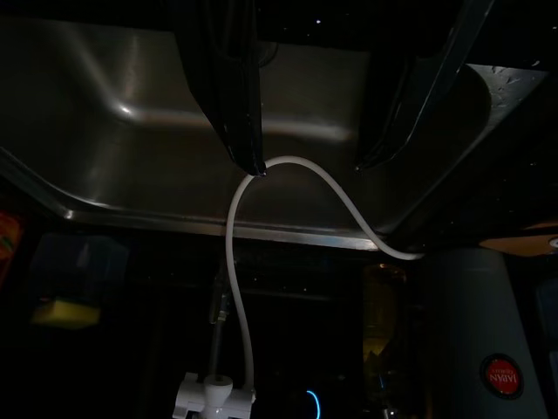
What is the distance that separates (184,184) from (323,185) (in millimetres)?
230

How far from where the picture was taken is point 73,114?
0.492m

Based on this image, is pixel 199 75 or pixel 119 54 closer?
pixel 199 75

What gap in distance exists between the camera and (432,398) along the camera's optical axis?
43.7 cm

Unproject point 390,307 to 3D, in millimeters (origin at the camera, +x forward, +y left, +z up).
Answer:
(571, -182, -151)

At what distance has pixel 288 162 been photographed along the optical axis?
0.555m

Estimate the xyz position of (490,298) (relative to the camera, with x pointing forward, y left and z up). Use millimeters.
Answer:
(435, -267, -104)

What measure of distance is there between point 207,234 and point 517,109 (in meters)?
0.431

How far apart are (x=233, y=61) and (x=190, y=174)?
1.715 ft

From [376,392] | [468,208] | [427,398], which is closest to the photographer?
[468,208]

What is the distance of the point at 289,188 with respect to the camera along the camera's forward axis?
572 mm

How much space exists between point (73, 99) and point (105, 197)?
5.86 inches

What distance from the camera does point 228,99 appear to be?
3.09 inches

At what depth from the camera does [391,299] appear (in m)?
0.575

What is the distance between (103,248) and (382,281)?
472 mm

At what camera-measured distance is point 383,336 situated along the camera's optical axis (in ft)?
1.828

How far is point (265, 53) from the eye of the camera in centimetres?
48.7

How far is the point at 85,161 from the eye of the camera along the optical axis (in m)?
0.516

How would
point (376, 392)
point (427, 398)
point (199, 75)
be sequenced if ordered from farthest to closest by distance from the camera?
point (376, 392) > point (427, 398) > point (199, 75)

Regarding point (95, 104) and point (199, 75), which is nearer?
point (199, 75)

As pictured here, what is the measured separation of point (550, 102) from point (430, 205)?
0.186m

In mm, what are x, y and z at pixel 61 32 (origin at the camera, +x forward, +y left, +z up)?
(433, 283, 237)
